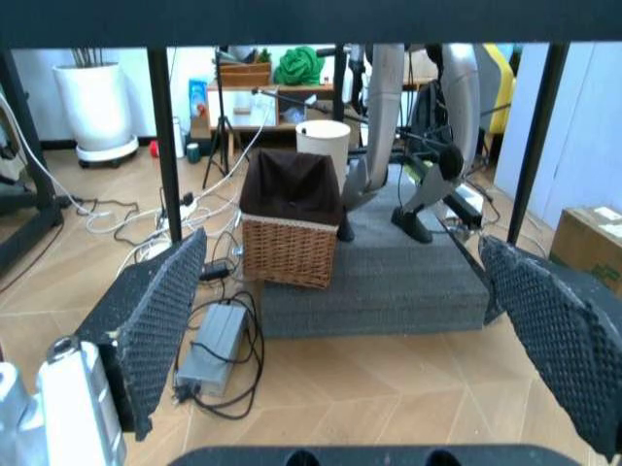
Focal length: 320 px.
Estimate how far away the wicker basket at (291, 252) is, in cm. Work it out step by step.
Real size ≈ 29.3 cm
Opposite edges: (243, 246), (333, 258)
Size in pixels = √((333 − 243)² + (258 − 246)²) = 91 px
Depth = focal length × real size ÷ size in pixels = 320 × 29.3 ÷ 91 = 103.0 cm
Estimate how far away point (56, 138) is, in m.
2.46
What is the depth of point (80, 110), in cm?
202.1
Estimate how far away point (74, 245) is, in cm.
148.6
